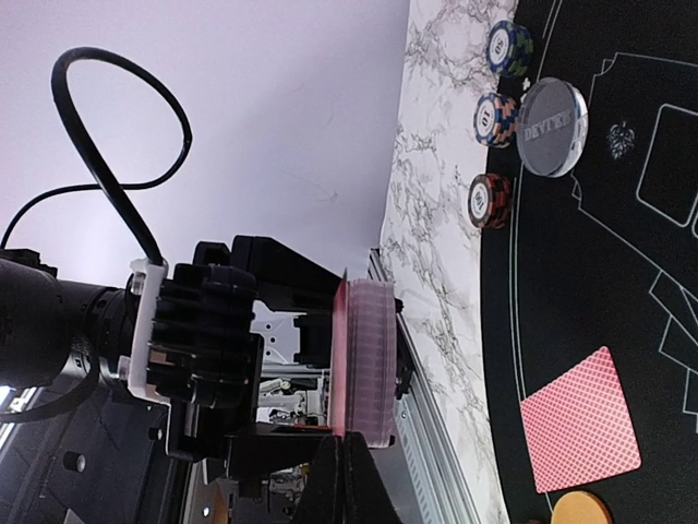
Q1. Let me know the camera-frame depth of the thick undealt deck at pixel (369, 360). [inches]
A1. 5.1

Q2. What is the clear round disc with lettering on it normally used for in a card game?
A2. Marking who the dealer is

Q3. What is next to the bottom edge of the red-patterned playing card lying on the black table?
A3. A round orange disc

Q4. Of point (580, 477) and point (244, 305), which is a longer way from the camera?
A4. point (580, 477)

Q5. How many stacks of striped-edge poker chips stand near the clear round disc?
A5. There are three stacks of chips.

